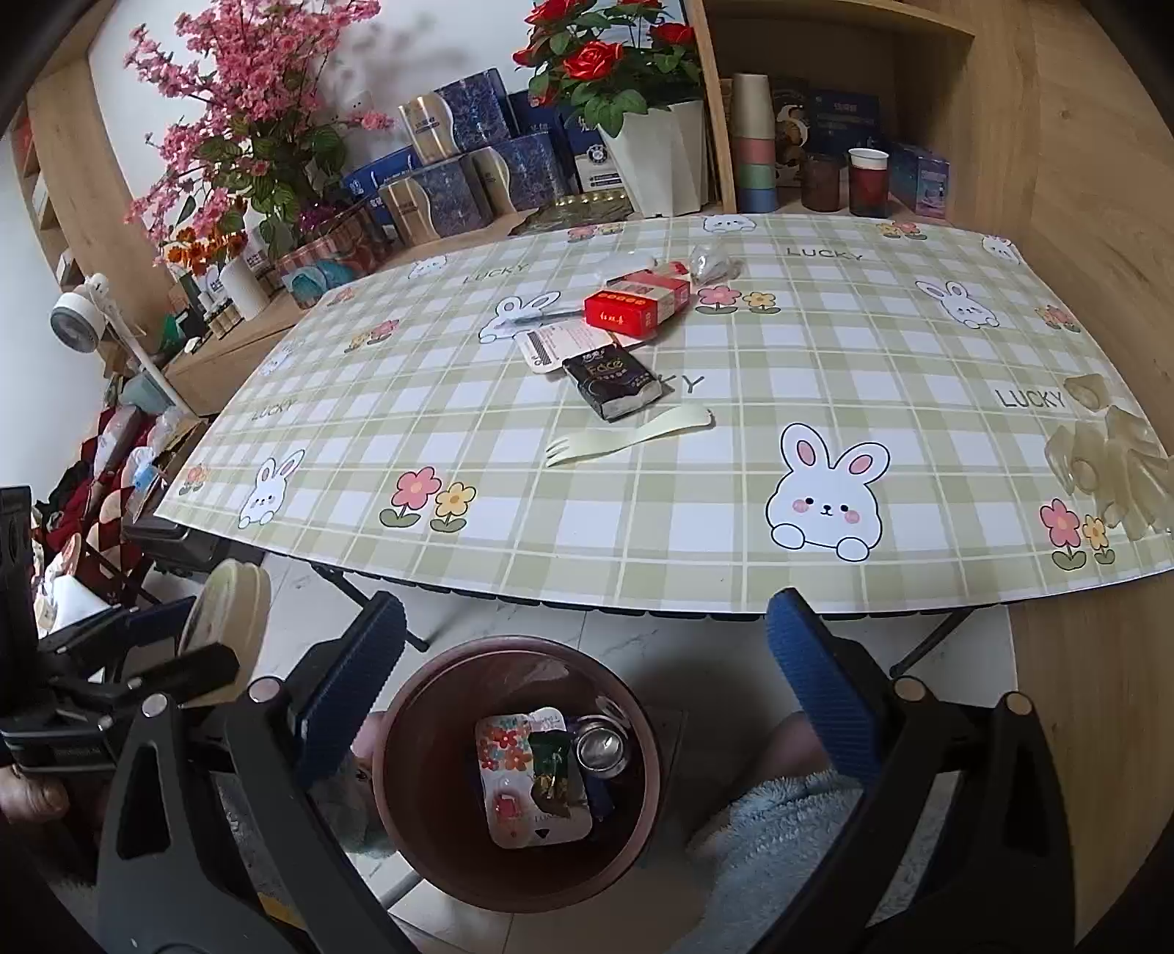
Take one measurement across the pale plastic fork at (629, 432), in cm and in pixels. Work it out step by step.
Actual span ≈ 11.7 cm
Edges: (544, 455), (712, 411)
Apparent span = √((712 − 544)² + (455 − 411)²) = 174 px
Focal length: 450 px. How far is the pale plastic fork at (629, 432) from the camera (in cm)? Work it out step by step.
Distance from the camera = focal length × actual span / apparent span = 450 × 11.7 / 174 = 30.3 cm
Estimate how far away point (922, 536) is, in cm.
20.4
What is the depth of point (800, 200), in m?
0.612
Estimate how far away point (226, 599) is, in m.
0.150
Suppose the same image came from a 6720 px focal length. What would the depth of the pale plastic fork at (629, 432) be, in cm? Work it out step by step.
Distance from the camera = focal length × actual span / apparent span = 6720 × 11.7 / 174 = 451.9 cm
